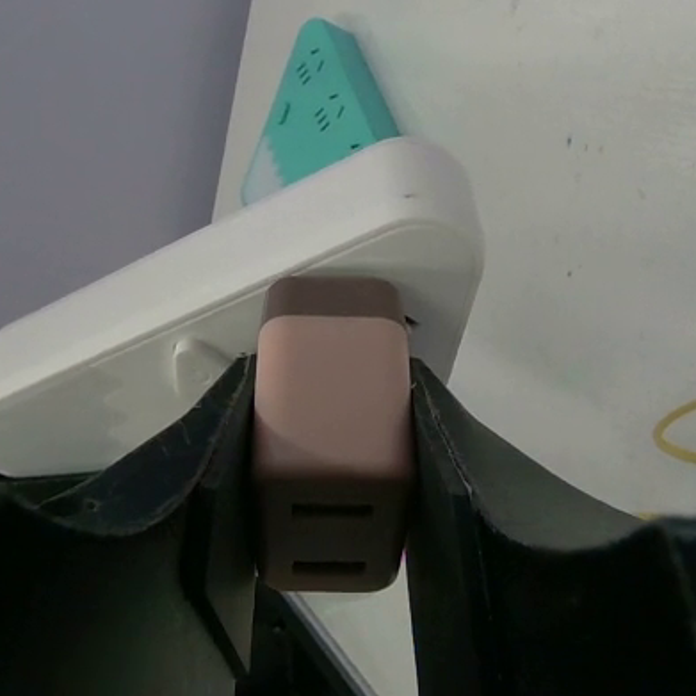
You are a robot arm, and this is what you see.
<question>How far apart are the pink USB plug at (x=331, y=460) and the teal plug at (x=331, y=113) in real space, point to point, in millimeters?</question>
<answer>353</answer>
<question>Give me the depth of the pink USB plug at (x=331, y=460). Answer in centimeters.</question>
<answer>11</answer>
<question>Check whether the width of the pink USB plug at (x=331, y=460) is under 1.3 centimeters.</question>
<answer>no</answer>
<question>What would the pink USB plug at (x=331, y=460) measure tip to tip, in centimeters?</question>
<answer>5</answer>
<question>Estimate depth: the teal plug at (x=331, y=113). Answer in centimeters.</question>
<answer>43</answer>
